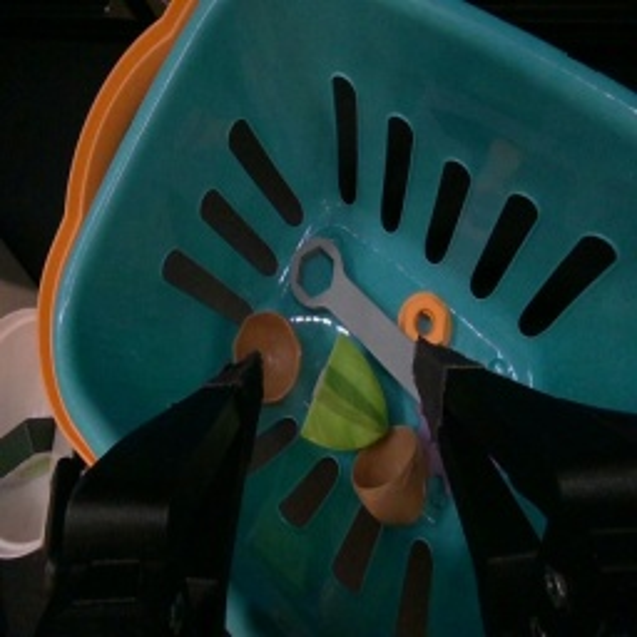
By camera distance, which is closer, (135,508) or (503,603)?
(135,508)

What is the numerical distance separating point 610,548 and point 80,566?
0.095 meters

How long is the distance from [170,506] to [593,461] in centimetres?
7.9

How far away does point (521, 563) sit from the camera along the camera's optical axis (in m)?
0.100

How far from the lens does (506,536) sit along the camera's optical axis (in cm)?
10.3

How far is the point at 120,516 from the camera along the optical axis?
0.070m

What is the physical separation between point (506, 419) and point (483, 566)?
0.035m

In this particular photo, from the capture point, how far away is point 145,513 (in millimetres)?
70

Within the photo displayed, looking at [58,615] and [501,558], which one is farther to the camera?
[501,558]

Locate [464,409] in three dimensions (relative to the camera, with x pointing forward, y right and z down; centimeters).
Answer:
(10.7, 4.0, 1.9)

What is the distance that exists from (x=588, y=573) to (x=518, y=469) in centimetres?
1.9

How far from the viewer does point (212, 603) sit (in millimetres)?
98

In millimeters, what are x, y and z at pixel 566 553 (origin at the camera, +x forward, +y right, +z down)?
(71, 45, 33)

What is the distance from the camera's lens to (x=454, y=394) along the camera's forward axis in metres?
0.112

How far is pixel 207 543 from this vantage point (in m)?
0.105

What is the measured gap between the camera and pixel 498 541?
10.3 cm
